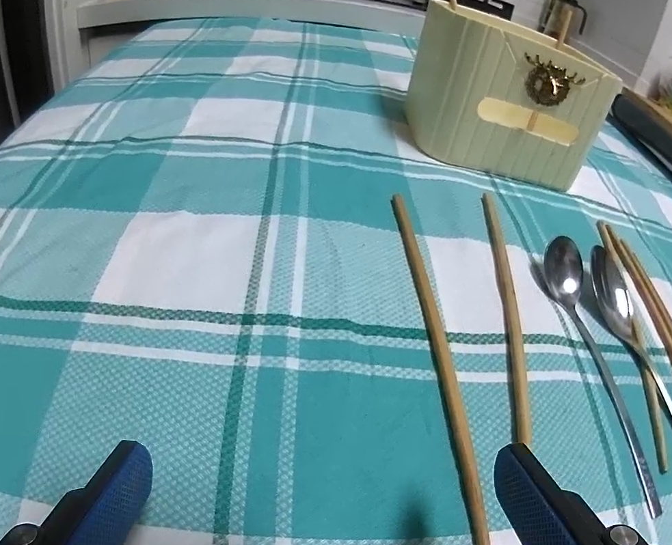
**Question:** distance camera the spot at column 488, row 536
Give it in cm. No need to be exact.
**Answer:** 13

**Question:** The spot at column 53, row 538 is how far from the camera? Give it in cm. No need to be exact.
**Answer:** 6

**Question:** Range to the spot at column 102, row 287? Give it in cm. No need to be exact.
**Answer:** 19

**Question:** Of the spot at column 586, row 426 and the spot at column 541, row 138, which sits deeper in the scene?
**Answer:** spot at column 541, row 138

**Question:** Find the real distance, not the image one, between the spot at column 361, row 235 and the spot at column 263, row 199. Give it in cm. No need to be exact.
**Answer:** 6

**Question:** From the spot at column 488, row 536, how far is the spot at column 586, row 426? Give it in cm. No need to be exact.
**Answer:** 8

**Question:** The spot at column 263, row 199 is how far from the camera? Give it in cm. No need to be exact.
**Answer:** 26

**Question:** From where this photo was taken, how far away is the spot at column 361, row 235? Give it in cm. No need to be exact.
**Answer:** 24

